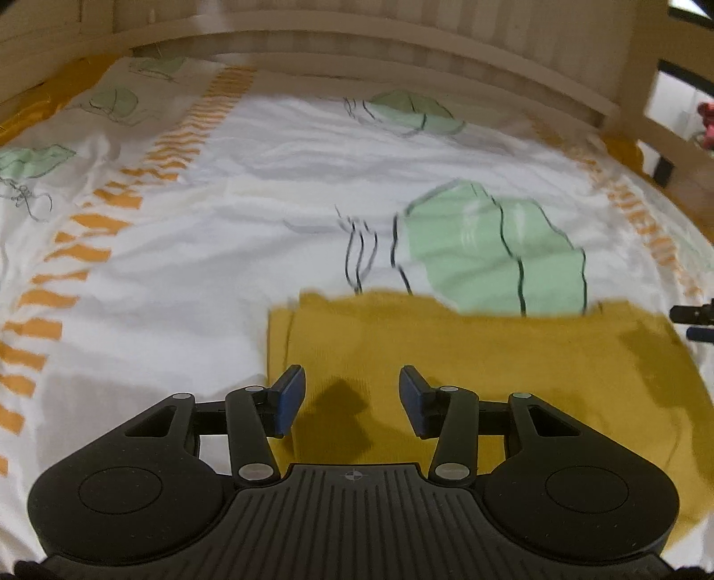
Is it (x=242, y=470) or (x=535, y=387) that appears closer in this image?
(x=242, y=470)

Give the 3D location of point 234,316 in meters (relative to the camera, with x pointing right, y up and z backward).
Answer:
(-0.073, -0.011, -0.198)

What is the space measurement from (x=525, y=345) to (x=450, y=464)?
0.18m

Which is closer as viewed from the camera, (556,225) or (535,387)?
(535,387)

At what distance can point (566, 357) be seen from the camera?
20.8cm

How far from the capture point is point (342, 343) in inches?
7.64

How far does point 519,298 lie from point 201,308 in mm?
248

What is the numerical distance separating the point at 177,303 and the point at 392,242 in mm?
180

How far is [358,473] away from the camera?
2.41 inches

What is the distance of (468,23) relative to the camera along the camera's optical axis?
67.9 cm

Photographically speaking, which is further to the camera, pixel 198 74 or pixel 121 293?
pixel 198 74

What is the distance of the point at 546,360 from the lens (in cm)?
20.4

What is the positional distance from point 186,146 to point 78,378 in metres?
0.36

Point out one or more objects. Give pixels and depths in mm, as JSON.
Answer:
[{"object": "sheet", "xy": [201, 276], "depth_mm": 223}]

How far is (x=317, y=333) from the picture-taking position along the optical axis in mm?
196

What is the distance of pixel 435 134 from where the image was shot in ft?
1.74

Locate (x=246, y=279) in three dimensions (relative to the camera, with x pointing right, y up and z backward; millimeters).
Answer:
(-75, 14, -227)

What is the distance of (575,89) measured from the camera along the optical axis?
758mm
